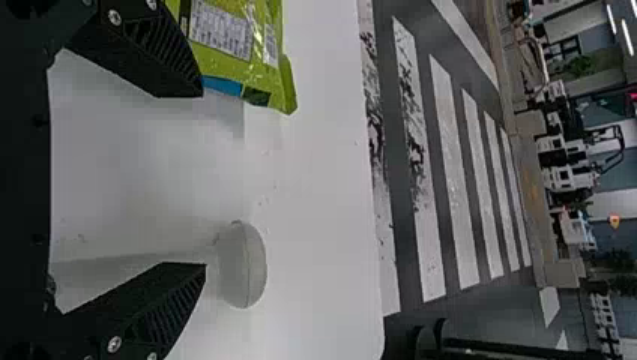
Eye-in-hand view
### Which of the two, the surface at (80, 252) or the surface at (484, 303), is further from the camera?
The surface at (484, 303)

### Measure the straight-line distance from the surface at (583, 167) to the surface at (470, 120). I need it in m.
5.89 m

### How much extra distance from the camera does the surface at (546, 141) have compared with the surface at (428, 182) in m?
5.07 m

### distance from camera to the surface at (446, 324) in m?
2.35 m

